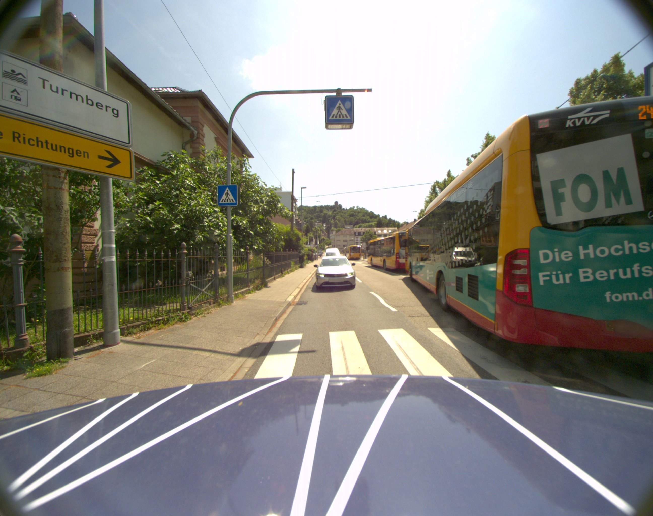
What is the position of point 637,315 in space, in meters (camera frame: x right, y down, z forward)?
(3.15, 0.55, 2.33)

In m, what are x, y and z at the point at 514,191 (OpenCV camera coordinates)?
(2.12, -0.78, 2.61)

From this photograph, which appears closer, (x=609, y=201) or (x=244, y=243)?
(x=609, y=201)

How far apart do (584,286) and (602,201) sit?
2.93 feet

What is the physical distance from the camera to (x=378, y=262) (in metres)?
22.0

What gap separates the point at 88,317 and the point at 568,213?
6634 millimetres

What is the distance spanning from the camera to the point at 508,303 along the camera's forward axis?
8.96 feet

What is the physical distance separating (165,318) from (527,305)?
637 cm

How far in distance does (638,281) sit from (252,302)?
25.4 feet

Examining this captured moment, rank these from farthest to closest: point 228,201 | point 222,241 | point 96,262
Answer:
point 222,241 → point 228,201 → point 96,262

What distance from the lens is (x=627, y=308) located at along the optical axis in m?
2.34

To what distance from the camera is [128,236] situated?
7.95 m

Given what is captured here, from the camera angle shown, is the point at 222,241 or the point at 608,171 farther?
the point at 222,241

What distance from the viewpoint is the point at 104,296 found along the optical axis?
3551 mm

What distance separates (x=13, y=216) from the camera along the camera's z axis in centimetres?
387

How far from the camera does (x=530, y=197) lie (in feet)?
8.23

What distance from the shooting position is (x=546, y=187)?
247cm

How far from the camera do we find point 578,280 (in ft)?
7.95

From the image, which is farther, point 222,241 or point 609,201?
point 222,241

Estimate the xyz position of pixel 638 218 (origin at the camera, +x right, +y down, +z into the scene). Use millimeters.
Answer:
(3121, -423, 2307)

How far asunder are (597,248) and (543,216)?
575 millimetres

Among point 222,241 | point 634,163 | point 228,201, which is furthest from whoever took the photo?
point 222,241

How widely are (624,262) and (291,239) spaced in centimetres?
2188
